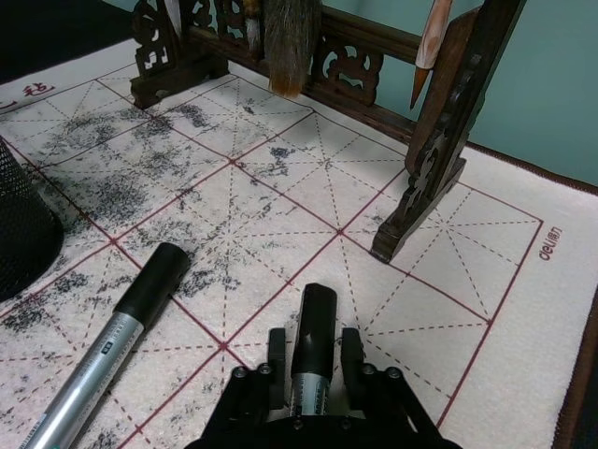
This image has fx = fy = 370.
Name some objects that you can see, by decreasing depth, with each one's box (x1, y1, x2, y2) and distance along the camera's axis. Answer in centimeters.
1. calligraphy brush: [243, 0, 261, 54], 24.1 cm
2. dark wooden brush stand: [131, 0, 525, 263], 22.8 cm
3. white felt calligraphy mat: [0, 46, 598, 448], 20.4 cm
4. black mesh pen holder: [0, 137, 64, 301], 20.2 cm
5. calligraphy brush: [264, 0, 322, 97], 20.1 cm
6. calligraphy brush: [410, 0, 452, 109], 16.7 cm

